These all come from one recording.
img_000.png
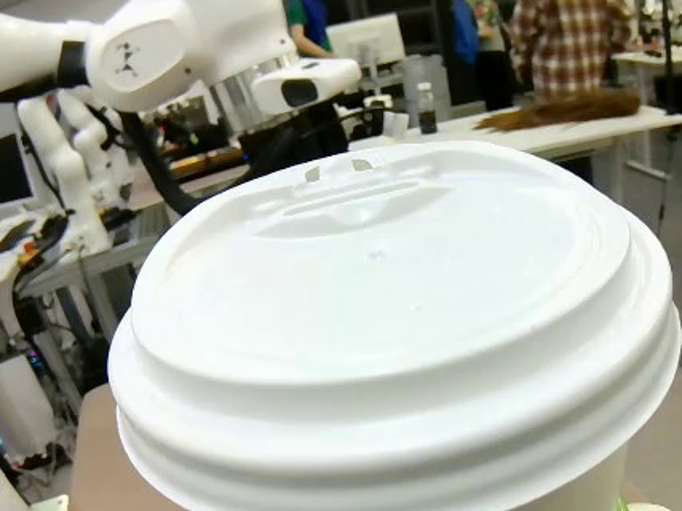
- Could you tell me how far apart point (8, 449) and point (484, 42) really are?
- ~4.16 m
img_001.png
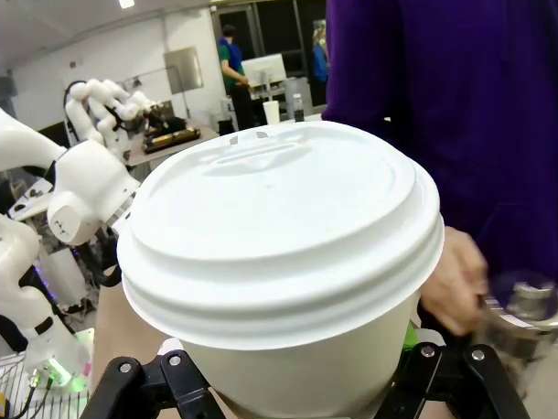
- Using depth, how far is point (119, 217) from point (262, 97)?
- ~4.99 m
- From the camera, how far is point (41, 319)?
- ~0.62 m
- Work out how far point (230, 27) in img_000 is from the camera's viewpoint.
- ~0.46 m
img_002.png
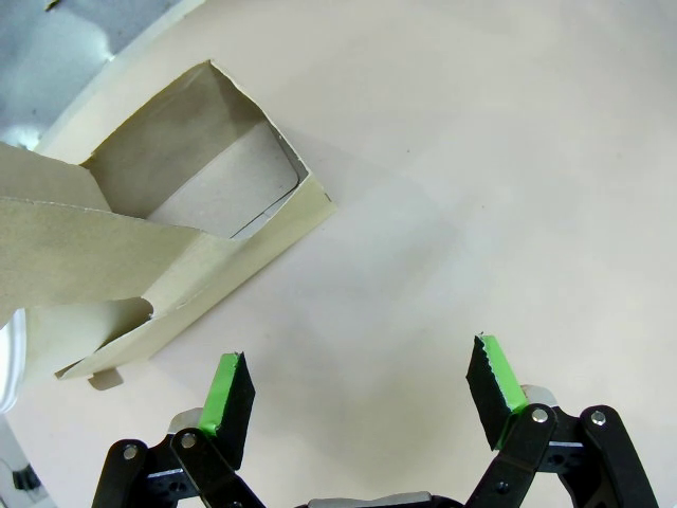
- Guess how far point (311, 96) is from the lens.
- ~0.25 m
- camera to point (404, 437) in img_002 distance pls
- ~0.23 m
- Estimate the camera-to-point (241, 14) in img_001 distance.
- ~5.72 m
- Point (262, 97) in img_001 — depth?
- ~5.12 m
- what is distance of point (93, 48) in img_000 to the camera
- ~0.45 m
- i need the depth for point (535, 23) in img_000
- ~2.28 m
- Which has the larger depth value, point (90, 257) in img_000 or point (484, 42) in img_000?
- Point (484, 42) in img_000
